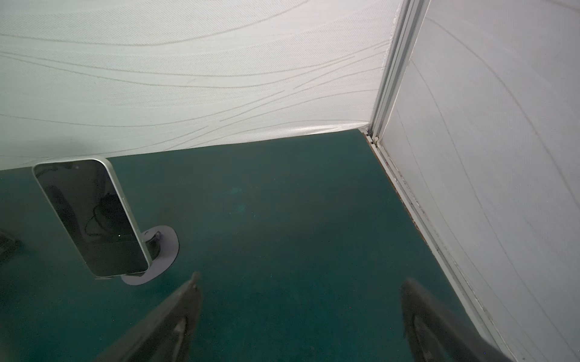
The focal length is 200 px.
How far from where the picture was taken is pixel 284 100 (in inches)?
17.58

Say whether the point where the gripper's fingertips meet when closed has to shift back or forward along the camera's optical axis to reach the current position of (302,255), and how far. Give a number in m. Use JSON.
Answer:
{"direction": "forward", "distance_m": 0.223}

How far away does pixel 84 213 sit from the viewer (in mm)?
223

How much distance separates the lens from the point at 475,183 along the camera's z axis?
0.991 feet

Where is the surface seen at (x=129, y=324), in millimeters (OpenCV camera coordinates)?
(-219, 181, 262)

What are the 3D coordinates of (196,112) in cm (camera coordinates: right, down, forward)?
(-21.8, -12.1, 42.7)

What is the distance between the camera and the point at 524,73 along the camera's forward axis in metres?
0.23

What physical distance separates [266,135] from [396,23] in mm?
333

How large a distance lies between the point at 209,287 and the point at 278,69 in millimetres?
369

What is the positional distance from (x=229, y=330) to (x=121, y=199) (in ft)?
0.64

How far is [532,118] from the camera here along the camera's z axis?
0.23 m

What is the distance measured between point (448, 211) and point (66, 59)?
673 mm

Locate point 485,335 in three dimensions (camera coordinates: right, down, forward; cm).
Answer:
(24.1, 19.8, 26.5)

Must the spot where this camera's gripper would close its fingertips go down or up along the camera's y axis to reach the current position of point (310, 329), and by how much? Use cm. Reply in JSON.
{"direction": "down", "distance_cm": 13.4}

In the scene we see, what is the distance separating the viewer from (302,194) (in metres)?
0.39

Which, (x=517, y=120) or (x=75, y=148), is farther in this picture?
(x=75, y=148)

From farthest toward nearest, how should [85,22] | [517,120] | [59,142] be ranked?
[59,142] > [85,22] > [517,120]

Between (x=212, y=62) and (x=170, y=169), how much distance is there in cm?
22.1

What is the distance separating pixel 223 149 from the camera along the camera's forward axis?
1.530 feet

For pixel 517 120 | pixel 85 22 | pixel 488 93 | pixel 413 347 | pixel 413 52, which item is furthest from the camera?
pixel 413 52

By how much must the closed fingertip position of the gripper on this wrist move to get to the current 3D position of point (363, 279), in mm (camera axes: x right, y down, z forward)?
(93, 93, 202)

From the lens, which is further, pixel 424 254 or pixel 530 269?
pixel 424 254

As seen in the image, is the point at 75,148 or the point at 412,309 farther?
the point at 75,148

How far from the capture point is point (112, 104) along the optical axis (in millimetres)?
385

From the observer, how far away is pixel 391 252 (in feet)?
1.05

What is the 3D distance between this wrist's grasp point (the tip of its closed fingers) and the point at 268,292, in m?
0.22

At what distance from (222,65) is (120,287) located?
14.37 inches
